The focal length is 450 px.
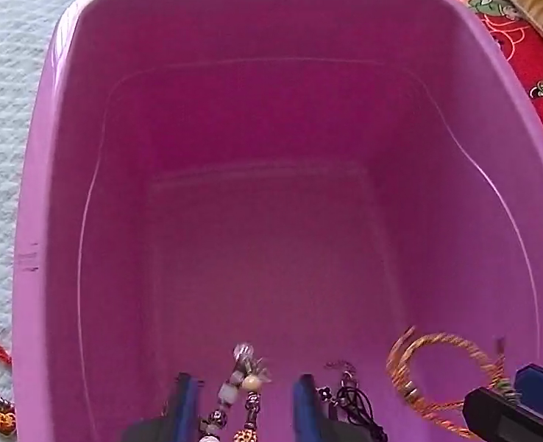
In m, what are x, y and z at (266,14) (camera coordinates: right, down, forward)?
(-0.002, -0.128, 0.260)

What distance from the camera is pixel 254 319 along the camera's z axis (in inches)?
13.38

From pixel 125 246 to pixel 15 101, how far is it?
0.777 ft

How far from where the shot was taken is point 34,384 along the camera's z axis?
0.13 meters

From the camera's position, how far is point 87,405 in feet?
0.55

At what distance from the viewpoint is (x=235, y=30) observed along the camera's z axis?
26.7 centimetres

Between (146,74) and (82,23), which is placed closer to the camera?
(82,23)

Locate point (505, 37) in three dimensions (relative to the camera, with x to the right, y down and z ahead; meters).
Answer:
(0.161, -0.130, 0.264)

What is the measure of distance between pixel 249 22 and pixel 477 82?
14.4 centimetres

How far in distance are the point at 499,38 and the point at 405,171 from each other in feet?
0.43

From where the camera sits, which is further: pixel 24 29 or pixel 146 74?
pixel 24 29

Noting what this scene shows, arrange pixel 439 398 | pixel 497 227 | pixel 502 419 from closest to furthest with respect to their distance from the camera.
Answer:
pixel 502 419
pixel 497 227
pixel 439 398

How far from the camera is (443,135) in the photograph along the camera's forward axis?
0.962ft

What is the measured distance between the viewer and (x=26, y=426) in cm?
12.7

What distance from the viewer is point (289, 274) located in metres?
0.36

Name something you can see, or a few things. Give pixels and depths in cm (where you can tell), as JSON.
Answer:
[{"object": "beaded bracelet", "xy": [231, 430]}, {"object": "pink tub", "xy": [69, 91], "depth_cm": 19.4}]

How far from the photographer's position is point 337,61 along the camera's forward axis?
299 mm

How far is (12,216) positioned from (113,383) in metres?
0.21
